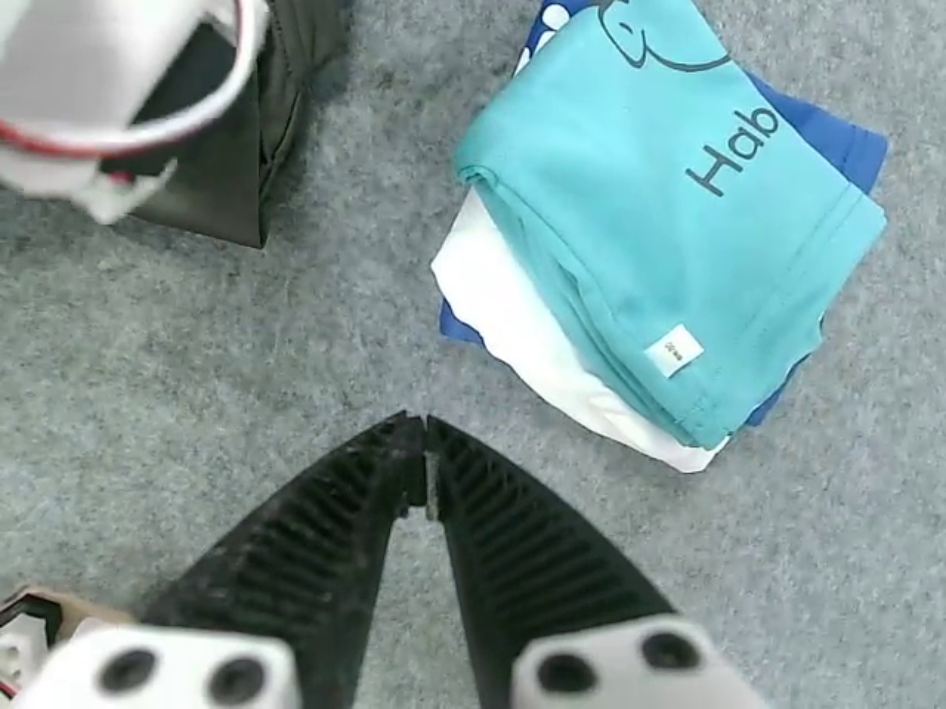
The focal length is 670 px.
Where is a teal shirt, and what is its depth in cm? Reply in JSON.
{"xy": [664, 207], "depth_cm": 25.3}
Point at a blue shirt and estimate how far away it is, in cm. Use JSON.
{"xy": [849, 148], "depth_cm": 30.3}
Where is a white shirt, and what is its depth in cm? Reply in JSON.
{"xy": [518, 333], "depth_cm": 25.3}
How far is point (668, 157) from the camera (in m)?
0.259
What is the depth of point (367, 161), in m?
0.277
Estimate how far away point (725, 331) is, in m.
0.266
